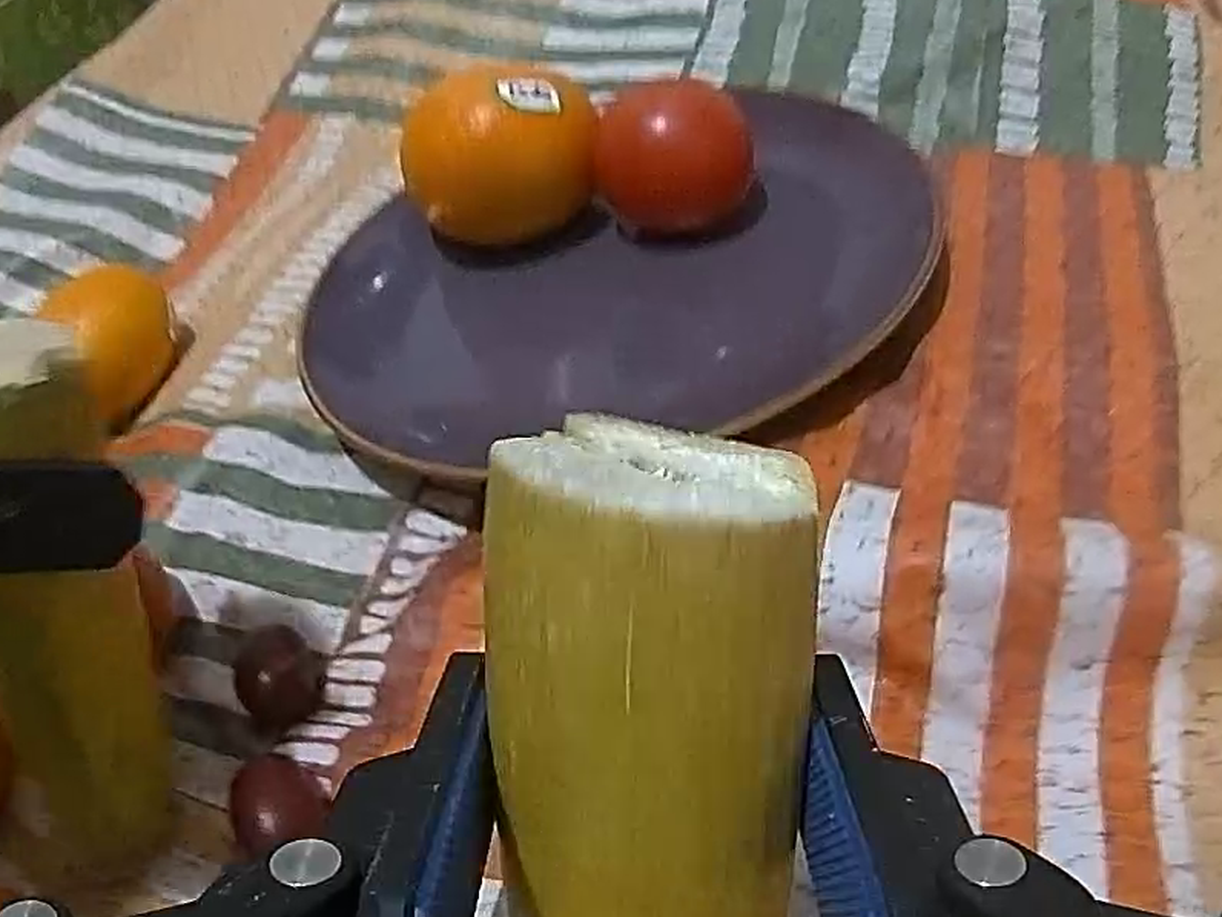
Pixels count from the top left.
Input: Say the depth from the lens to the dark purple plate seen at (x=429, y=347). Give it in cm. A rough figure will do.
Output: 28 cm.
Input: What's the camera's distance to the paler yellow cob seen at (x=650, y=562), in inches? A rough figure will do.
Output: 3 in.
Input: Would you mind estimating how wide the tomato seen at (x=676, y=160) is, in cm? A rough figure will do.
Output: 5 cm.
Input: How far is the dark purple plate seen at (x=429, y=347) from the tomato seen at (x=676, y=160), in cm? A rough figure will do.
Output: 9 cm.
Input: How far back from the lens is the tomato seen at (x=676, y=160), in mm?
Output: 271 mm.
